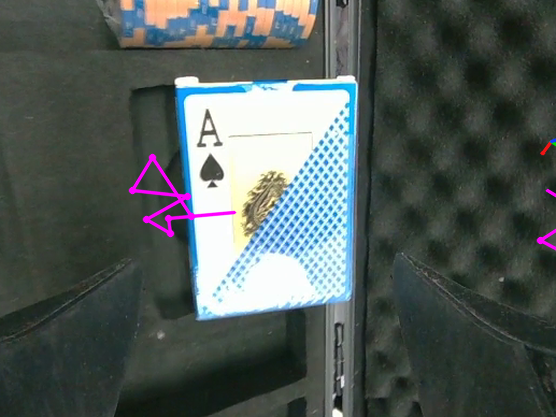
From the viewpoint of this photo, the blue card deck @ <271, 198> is 0.160 m away.
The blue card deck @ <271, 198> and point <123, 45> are 0.073 m apart.
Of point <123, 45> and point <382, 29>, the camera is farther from point <382, 29>.
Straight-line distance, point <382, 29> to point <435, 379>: 0.140 m.
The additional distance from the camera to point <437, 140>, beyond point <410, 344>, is 0.059 m.
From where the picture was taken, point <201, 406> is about 0.196 m away.
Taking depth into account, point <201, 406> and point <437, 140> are 0.163 m apart.
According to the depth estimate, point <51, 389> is 0.090 m from the camera.
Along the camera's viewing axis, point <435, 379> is 0.105 m out.
